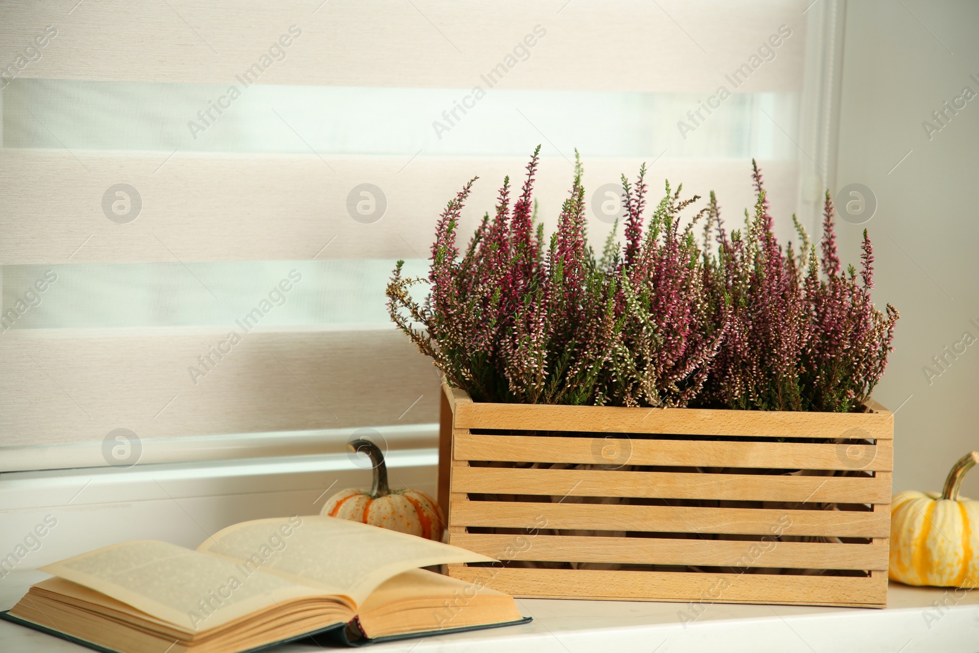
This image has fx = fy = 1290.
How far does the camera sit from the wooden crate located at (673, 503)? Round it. Its depth is about 35 in.
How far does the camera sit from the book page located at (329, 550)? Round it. Its depth is about 34 in.
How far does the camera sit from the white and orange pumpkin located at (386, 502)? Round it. Its depth is about 38 in.
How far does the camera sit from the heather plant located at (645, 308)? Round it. Its depth is about 34 in.
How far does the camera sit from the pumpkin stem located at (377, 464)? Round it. Its depth is about 39 in.
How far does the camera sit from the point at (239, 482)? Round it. Its depth is about 41 in.
